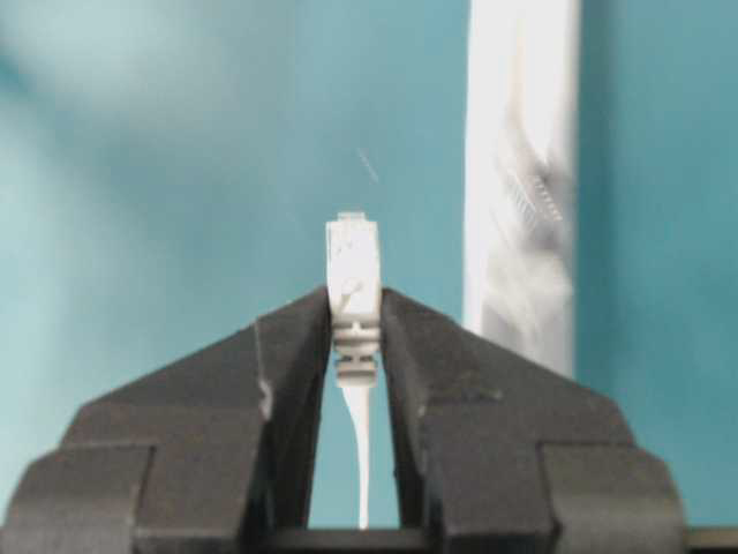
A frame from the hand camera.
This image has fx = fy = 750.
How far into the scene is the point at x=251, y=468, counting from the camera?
7.3 cm

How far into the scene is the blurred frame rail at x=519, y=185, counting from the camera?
25.5 cm

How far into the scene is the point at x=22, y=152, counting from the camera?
27.3 cm

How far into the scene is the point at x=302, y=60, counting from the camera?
27.2 cm

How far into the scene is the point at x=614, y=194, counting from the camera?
25.6 cm

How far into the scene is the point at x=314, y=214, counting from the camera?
26.2 cm

